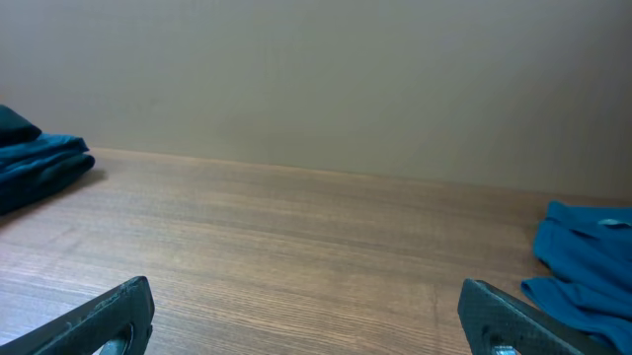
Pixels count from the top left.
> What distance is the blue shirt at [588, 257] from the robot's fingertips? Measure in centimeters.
About 42.9 centimeters.
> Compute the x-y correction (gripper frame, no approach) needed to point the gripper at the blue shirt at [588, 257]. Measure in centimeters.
Right 32.0 centimeters, then down 17.0 centimeters.
